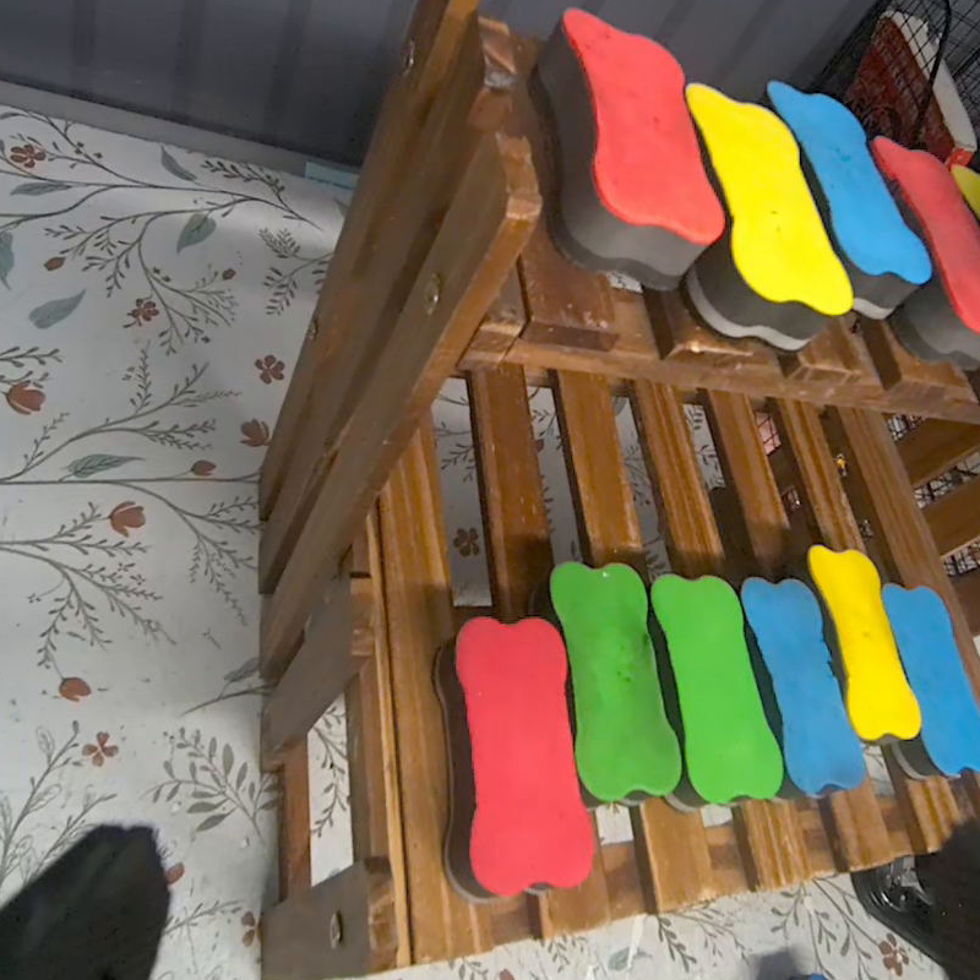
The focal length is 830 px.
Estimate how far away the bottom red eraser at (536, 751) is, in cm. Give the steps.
Real size: about 3.0 cm
Edge pixels: (470, 759), (572, 748)
Size in pixels = sqrt((572 - 470)^2 + (759 - 748)^2) = 103 px
Distance from the camera = focal length * real size / size in pixels = 830 * 3.0 / 103 = 24.2 cm
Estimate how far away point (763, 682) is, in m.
0.286
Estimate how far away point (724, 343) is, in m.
0.206
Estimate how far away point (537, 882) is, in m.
0.219
